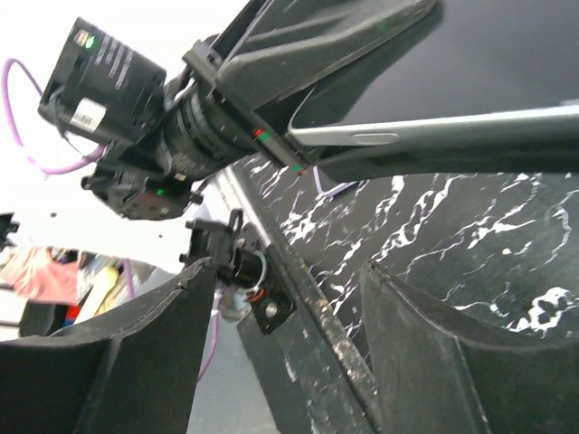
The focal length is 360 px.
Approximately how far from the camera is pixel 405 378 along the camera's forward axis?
91 millimetres

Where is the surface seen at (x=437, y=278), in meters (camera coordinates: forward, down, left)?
(0.387, 0.064, -0.162)

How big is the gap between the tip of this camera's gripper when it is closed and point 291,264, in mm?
394

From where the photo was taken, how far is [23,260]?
1182 millimetres

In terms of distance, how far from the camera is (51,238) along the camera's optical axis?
0.397 meters

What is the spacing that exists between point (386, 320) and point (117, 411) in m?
0.076

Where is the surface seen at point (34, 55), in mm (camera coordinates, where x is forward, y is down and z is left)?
(531, -250, 386)

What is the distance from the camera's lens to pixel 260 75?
13.6cm

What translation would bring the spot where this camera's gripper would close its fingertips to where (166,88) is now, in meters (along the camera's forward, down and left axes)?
(0.066, -0.100, 0.074)

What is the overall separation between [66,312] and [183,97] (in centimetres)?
171.4

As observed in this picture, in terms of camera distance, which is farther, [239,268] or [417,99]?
[239,268]

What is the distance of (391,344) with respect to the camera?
0.104 metres

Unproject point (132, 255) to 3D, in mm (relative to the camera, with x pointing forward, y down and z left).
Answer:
(438, 43, 195)

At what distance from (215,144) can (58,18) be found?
0.497 m

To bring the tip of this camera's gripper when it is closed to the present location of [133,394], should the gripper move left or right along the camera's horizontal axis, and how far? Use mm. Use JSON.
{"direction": "left", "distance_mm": 31}

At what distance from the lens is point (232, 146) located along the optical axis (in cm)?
20.7

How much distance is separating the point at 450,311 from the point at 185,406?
8.3cm

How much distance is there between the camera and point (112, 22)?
545mm

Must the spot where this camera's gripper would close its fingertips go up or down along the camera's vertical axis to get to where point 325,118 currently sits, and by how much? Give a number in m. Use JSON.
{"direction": "up", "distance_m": 0.052}

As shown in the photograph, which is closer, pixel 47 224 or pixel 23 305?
pixel 47 224

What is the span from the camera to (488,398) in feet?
0.187

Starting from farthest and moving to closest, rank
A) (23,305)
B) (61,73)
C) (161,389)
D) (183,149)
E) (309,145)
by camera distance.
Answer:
1. (23,305)
2. (183,149)
3. (61,73)
4. (309,145)
5. (161,389)

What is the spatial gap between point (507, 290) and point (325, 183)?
11.31 inches

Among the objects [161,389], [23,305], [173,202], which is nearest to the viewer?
[161,389]

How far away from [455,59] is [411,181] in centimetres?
38.9

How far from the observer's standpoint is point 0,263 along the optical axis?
1165 millimetres

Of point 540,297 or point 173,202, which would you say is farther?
point 540,297
